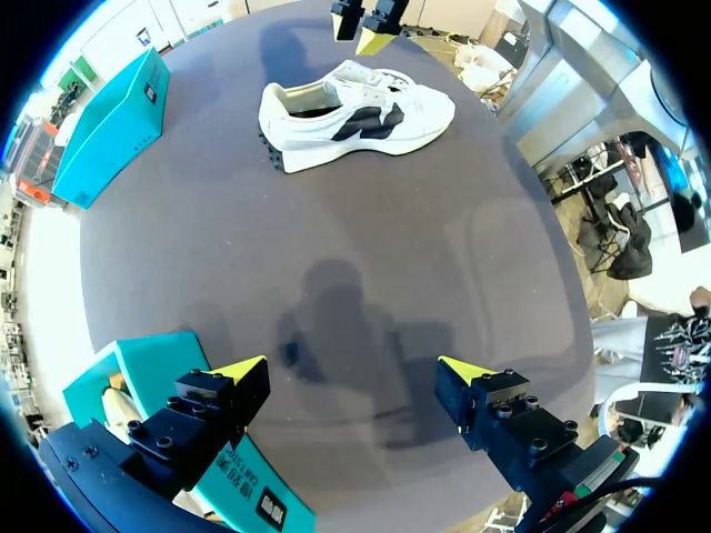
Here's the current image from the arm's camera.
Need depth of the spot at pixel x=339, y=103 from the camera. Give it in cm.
approximately 26.4 centimeters
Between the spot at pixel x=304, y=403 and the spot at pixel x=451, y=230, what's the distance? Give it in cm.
approximately 29.8 centimeters
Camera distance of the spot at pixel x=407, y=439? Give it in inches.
approximately 10.1 inches
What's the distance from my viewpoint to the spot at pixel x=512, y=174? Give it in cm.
approximately 32.4 centimeters
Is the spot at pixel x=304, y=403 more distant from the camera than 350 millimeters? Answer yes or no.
no
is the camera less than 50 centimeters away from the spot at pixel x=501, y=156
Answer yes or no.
yes
